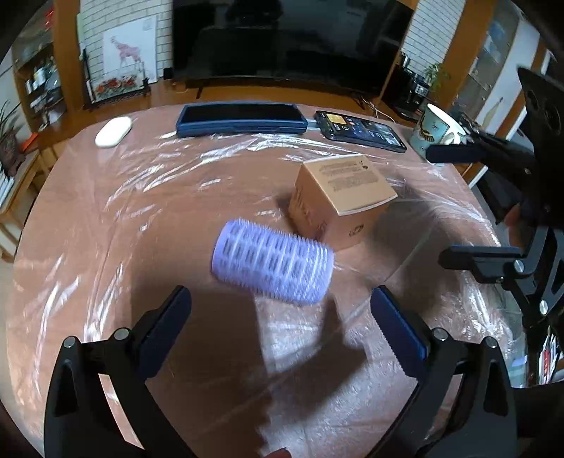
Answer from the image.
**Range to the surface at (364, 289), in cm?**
15.6 centimetres

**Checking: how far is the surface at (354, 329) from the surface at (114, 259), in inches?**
7.5 inches

